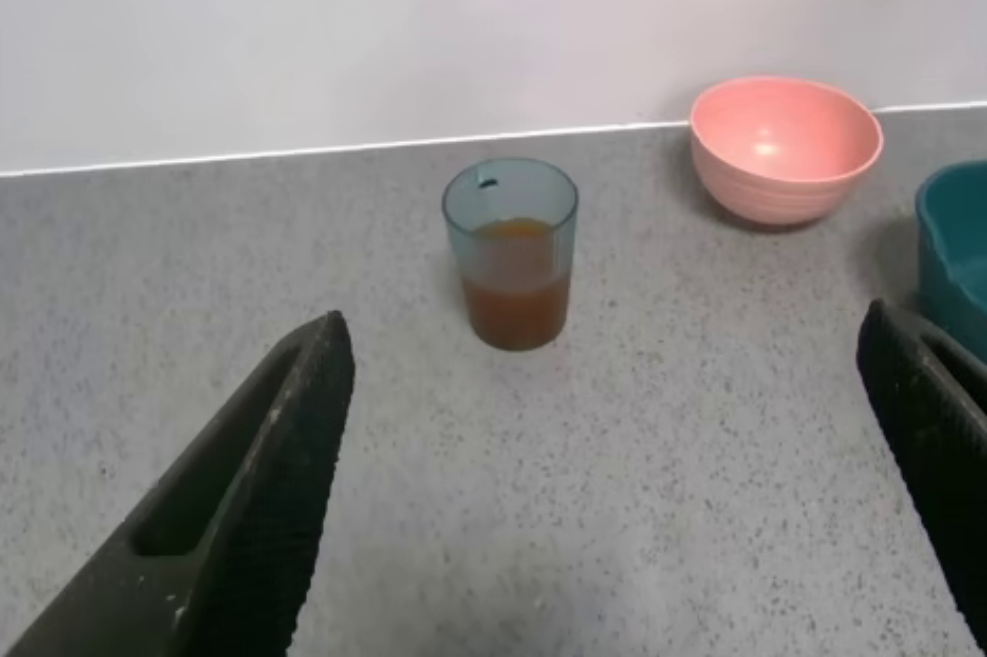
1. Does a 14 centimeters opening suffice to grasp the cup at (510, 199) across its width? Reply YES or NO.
YES
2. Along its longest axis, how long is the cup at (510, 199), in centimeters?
12.7
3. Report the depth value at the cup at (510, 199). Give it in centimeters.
46.0
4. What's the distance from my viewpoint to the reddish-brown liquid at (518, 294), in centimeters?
43.4
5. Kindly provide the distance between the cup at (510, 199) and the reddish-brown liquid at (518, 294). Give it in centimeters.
7.2
